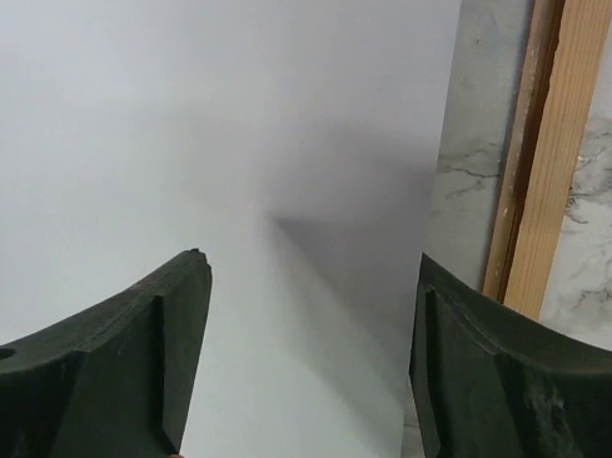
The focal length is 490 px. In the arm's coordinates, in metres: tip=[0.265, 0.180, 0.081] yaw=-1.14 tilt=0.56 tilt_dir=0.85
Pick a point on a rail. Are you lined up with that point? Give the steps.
Rail: pixel (570, 106)
Going straight down, the gripper lands at: (339, 198)
Error right in the picture ≈ 0.079 m
Error up in the picture ≈ 0.041 m
Picture right, in the arm's axes = (cos(yaw), sin(yaw)) = (cos(-1.14), sin(-1.14)) = (0.418, -0.909)
Picture up, in the arm's axes = (-sin(yaw), cos(yaw)) = (0.909, 0.418)
Move = error right * picture right + error up * picture up = 0.079 * (0.418, -0.909) + 0.041 * (0.909, 0.418) = (0.070, -0.055) m
Target = tip + move = (0.265, 0.180) + (0.070, -0.055) = (0.335, 0.125) m
Length of the move = sqrt(0.070^2 + (-0.055)^2) = 0.089 m
Lined up (within 0.02 m)? 0.089 >= 0.02, so no
